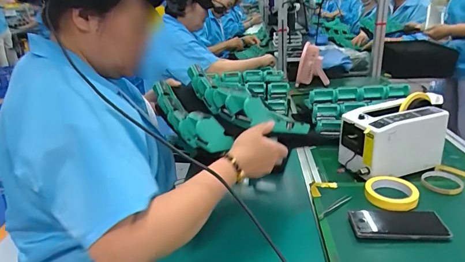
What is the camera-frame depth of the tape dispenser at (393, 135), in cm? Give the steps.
Edges: (338, 152), (447, 123)
Real size across the line of sight ≈ 28.8 cm
Size in the image = √((447 − 338)² + (152 − 123)²) = 113 px
Focal length ≈ 340 px
Depth = focal length × real size / size in the image = 340 × 28.8 / 113 = 86.7 cm
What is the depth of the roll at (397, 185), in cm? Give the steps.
Edges: (364, 189), (419, 197)
Real size across the line of sight ≈ 11.8 cm
Size in the image = √((419 − 364)² + (197 − 189)²) = 56 px
Depth = focal length × real size / size in the image = 340 × 11.8 / 56 = 71.6 cm
